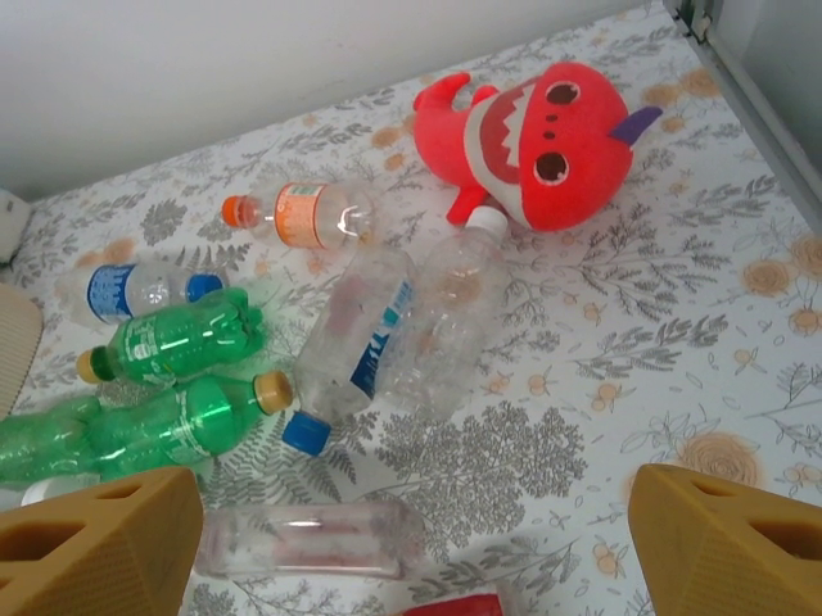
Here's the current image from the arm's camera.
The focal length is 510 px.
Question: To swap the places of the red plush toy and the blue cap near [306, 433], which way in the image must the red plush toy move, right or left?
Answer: left

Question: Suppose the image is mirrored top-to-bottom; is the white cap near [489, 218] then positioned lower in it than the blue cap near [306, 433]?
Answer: yes

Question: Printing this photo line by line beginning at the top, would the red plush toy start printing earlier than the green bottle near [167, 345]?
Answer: yes

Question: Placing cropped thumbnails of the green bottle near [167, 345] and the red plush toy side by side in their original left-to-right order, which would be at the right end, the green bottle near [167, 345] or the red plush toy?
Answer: the red plush toy

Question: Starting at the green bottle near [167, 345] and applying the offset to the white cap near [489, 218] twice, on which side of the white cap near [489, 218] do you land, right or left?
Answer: right

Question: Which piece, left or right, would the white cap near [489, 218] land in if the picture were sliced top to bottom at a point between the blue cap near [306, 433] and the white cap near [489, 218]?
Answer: right

